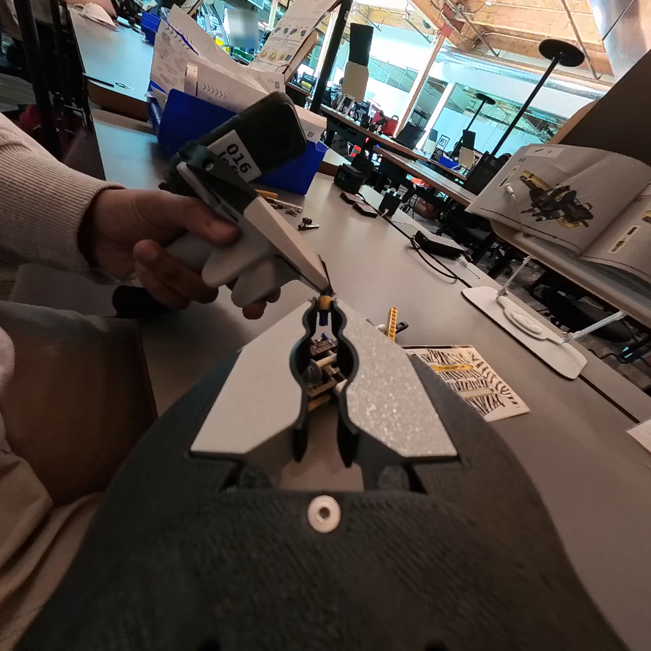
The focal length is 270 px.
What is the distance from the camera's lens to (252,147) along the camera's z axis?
0.223 m

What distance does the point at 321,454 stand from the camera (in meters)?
0.191

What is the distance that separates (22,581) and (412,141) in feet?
13.108

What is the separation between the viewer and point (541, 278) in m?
2.085

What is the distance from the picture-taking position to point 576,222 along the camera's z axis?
14.60 inches

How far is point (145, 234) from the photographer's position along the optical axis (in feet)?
0.618

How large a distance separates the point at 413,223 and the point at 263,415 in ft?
2.785

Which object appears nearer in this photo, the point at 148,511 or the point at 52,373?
the point at 148,511

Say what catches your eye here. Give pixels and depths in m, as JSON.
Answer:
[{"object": "white stand", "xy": [490, 312], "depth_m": 0.504}, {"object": "blue pin", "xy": [323, 307], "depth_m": 0.141}]

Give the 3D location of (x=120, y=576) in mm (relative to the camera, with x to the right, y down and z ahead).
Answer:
(-32, 39, 43)

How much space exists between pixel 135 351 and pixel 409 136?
3.877m

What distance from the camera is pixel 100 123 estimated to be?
0.463 m

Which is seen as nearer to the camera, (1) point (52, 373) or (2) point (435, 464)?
(2) point (435, 464)

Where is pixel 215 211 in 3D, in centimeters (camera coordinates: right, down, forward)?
(-6.9, -7.1, 17.0)

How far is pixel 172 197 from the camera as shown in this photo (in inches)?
6.76

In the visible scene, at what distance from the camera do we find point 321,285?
0.149m

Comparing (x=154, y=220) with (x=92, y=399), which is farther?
(x=92, y=399)

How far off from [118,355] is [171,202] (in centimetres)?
14.9
